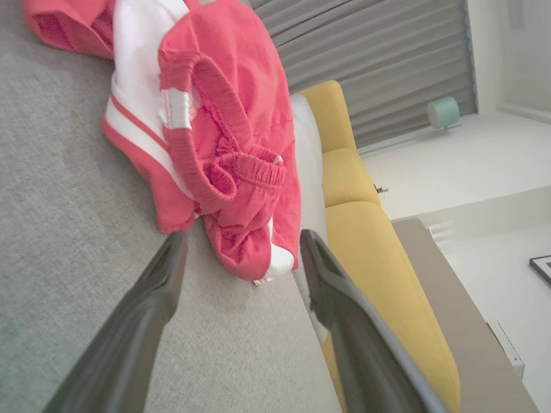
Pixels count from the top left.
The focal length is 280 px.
How far back from the lens is pixel column 493, row 37 (millimeters)?
Maybe 3107 mm.
Which is nearer in depth, pixel column 313, row 267 or pixel column 516, row 228?
Looks like pixel column 313, row 267.
Compare the depth of pixel column 130, row 261 and pixel column 434, row 338; which is closer to the camera?
I'd say pixel column 130, row 261.
What depth would a depth sensor at the camera report for pixel column 490, row 379 (millimeters)?
968 mm, roughly.
